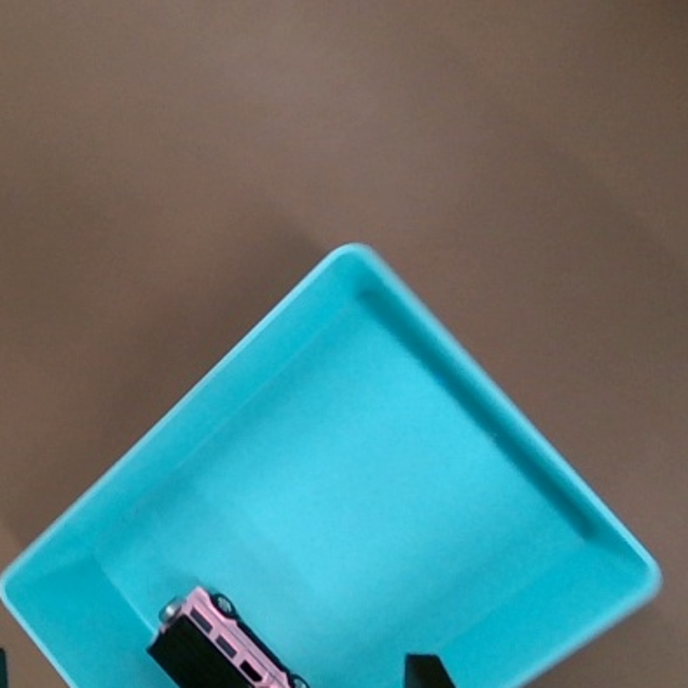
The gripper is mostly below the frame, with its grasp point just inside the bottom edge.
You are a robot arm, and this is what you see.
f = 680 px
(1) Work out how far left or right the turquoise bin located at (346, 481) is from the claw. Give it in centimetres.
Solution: Something like 7.7cm to the right.
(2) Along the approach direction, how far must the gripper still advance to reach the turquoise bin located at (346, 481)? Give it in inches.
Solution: Looks like 12.2in.
